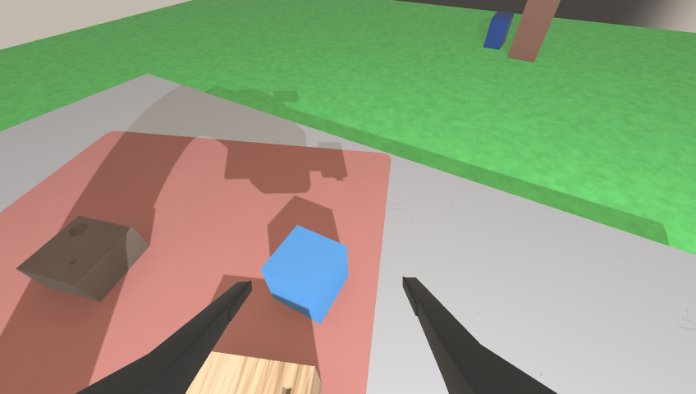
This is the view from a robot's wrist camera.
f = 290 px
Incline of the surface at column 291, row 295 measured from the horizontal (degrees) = 90
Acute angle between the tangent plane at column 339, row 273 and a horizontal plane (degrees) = 90
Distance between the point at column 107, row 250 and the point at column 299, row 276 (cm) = 19.1
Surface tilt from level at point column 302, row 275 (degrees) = 0
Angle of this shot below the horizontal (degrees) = 46
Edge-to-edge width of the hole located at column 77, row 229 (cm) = 1.6
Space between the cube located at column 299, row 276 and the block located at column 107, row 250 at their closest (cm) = 15.5
